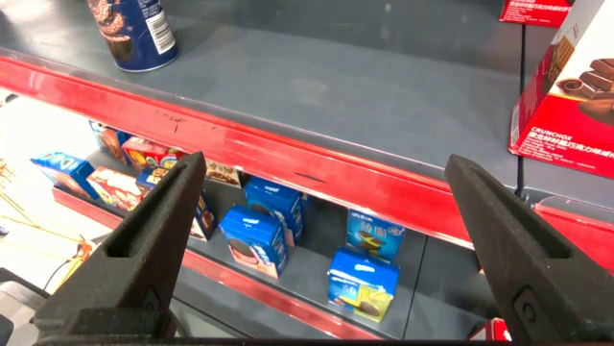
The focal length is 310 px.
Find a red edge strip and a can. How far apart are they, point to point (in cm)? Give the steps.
Red edge strip: pixel (250, 287), depth ≈ 64.3 cm
Can: pixel (130, 19), depth ≈ 28.7 cm
Difference in the image plane ≈ 38.1 cm
Depth difference = 64.3 - 28.7 = 35.6 cm
Total distance = √(difference in the image plane² + depth difference²) = √(38.1² + 35.6²) = 52.1 cm
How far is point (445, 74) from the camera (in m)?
0.288
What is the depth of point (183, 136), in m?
0.299
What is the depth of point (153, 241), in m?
0.080
